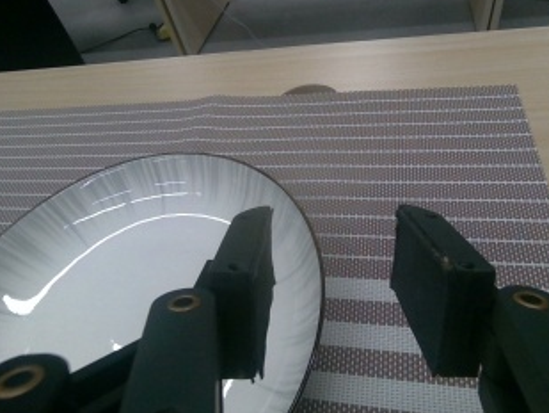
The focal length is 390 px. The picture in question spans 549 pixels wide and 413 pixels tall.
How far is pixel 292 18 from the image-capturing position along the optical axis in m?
1.801

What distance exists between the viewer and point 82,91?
1.224 ft

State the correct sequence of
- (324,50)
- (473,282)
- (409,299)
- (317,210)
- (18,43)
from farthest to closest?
(18,43) → (324,50) → (317,210) → (409,299) → (473,282)

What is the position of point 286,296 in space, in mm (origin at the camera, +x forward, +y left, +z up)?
(184, -6, -43)

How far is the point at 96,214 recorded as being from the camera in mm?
233

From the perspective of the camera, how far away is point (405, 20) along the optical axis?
1.595 metres

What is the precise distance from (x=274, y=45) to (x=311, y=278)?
5.491 feet

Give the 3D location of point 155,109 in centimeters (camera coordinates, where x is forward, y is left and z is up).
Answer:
(32.7, 9.8, 8.1)

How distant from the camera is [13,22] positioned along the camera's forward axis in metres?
1.160

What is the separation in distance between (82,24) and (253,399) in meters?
2.592

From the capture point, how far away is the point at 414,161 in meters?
0.232

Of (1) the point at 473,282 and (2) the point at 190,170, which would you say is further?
(2) the point at 190,170

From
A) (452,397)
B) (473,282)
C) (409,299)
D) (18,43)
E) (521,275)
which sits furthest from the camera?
(18,43)

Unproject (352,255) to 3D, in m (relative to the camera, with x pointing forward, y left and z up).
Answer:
(0.201, -0.041, -0.026)

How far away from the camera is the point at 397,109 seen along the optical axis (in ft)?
0.869

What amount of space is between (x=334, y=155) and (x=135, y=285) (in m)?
0.142

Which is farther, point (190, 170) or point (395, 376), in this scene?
point (190, 170)

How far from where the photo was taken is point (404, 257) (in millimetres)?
103

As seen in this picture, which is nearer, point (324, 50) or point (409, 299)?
point (409, 299)

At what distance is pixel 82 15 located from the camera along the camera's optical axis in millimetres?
2333

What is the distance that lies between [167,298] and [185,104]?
27.7 cm

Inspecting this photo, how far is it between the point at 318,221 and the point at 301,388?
103 mm

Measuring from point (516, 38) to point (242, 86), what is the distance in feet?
0.722
